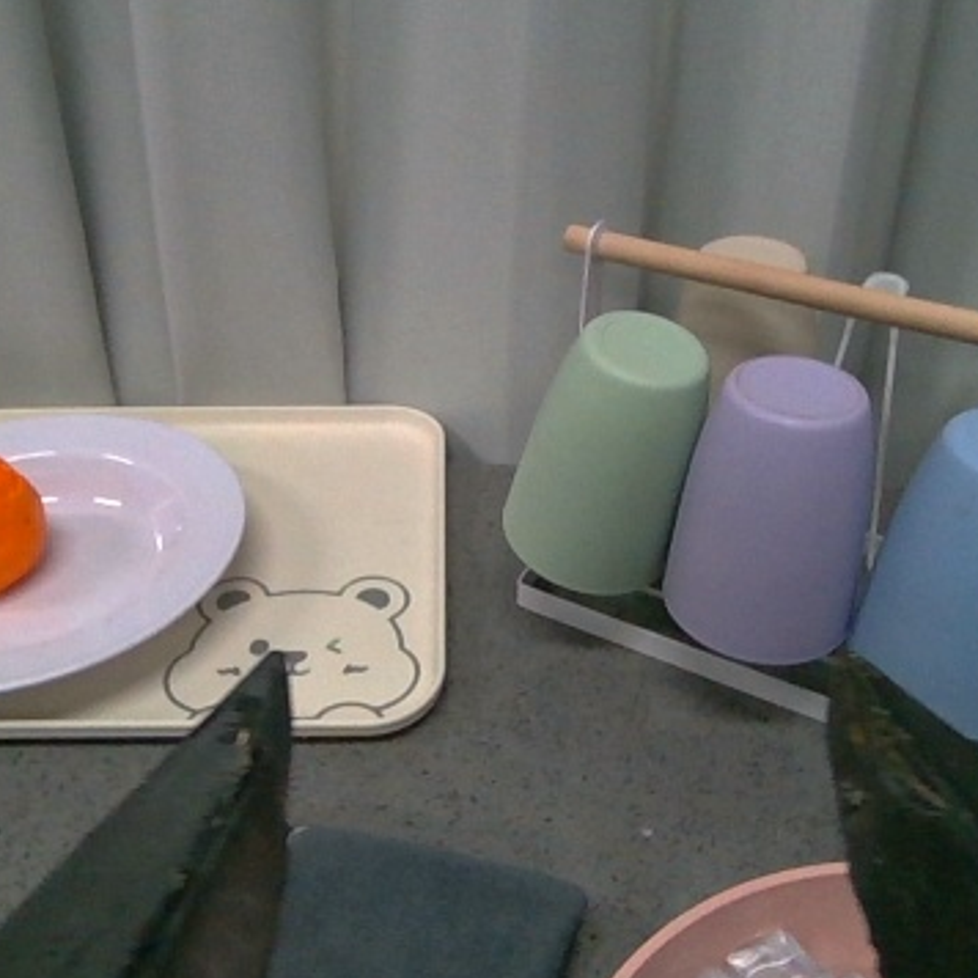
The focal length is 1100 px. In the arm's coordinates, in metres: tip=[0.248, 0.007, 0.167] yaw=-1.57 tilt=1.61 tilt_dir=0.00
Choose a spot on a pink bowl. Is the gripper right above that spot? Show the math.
Pink bowl: at (811, 902)
Where the gripper would land: below the picture
Gap right in the picture ≈ 0.087 m
Gap up in the picture ≈ 0.127 m
Picture right, in the arm's axes = (cos(yaw), sin(yaw)) = (cos(-1.57), sin(-1.57)) = (0.001, -1.000)
Picture up, in the arm's axes = (-sin(yaw), cos(yaw)) = (1.000, 0.001)
Move = gap right × picture right + gap up × picture up = 0.087 × (0.001, -1.000) + 0.127 × (1.000, 0.001) = (0.127, -0.087) m
Target = tip + move = (0.248, 0.007) + (0.127, -0.087) = (0.375, -0.080) m
Distance to move = √(0.127² + (-0.087)²) = 0.154 m
Lined up (within 0.02 m)? 0.154 ≥ 0.02, so no
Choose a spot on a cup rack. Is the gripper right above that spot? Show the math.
Cup rack: at (633, 624)
Where the gripper would land: below the picture
Gap right in the picture ≈ 0.071 m
Gap up in the picture ≈ 0.334 m
Picture right, in the arm's axes = (cos(yaw), sin(yaw)) = (cos(-1.57), sin(-1.57)) = (0.001, -1.000)
Picture up, in the arm's axes = (-sin(yaw), cos(yaw)) = (1.000, 0.001)
Move = gap right × picture right + gap up × picture up = 0.071 × (0.001, -1.000) + 0.334 × (1.000, 0.001) = (0.334, -0.071) m
Target = tip + move = (0.248, 0.007) + (0.334, -0.071) = (0.582, -0.064) m
Distance to move = √(0.334² + (-0.071)²) = 0.341 m
Lined up (within 0.02 m)? 0.341 ≥ 0.02, so no
